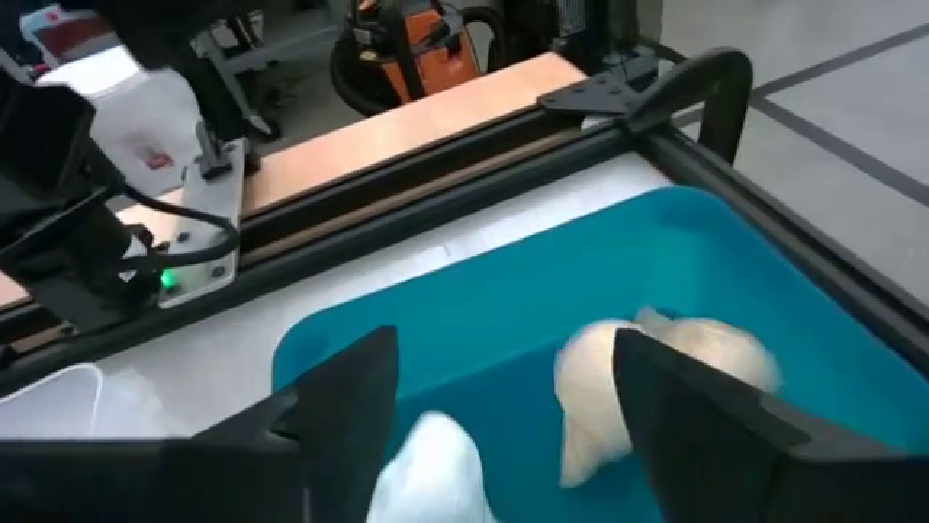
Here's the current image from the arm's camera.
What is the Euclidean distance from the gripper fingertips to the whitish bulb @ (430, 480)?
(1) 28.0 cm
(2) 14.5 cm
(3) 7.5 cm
3
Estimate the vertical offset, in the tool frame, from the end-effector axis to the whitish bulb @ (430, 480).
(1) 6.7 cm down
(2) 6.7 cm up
1
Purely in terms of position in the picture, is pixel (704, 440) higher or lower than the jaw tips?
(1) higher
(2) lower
2
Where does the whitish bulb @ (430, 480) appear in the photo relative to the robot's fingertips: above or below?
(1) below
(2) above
1
